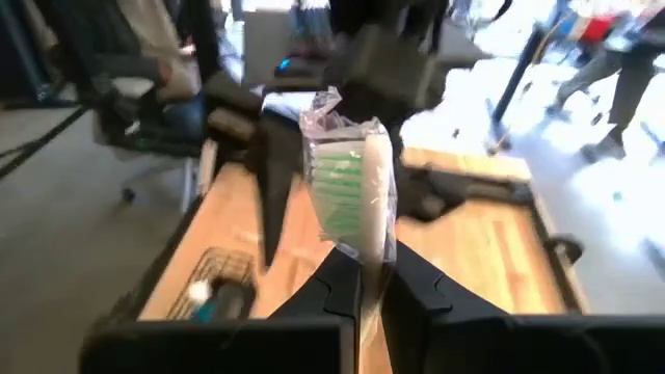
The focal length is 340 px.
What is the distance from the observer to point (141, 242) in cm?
159.3

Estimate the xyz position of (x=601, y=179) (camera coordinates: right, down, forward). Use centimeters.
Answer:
(185.7, -5.2, 236.0)

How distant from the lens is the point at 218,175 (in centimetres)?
77.4

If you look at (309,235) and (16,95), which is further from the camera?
(16,95)

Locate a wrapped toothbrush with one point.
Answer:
(351, 183)

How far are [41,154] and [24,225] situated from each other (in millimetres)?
580

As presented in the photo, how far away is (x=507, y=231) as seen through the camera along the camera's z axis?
73.5 cm

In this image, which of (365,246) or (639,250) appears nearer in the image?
(365,246)

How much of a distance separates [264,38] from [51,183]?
154.3 centimetres

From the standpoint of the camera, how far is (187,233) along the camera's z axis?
65.2cm

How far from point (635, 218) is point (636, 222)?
0.115ft

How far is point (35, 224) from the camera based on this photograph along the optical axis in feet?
5.280

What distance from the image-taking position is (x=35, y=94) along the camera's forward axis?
228.1 cm

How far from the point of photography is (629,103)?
248.6cm

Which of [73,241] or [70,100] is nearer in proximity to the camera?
[73,241]

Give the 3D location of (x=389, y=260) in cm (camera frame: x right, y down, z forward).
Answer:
(1.2, 1.8, 8.3)

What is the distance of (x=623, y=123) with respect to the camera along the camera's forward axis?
101.55 inches

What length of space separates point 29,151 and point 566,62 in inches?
156.55
